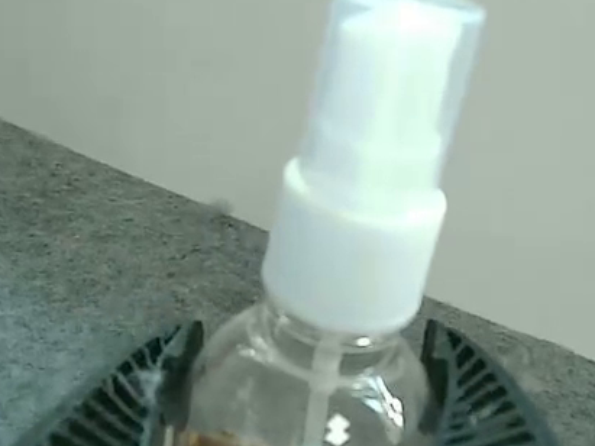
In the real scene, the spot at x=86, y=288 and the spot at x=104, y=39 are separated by 0.142 m, point to point.
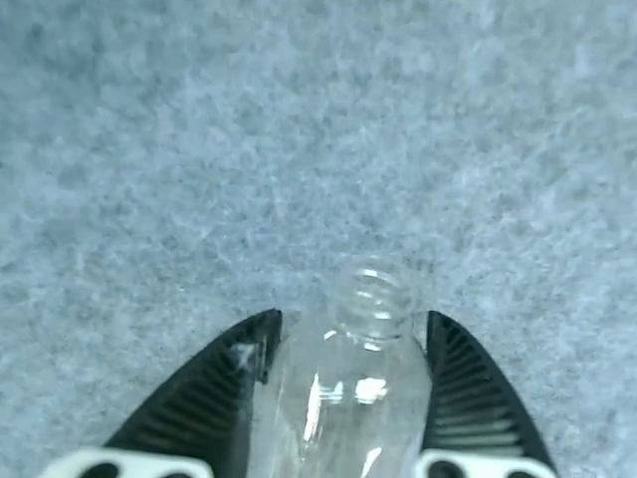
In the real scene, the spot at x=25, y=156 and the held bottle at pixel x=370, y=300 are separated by 0.095 m, point to point.
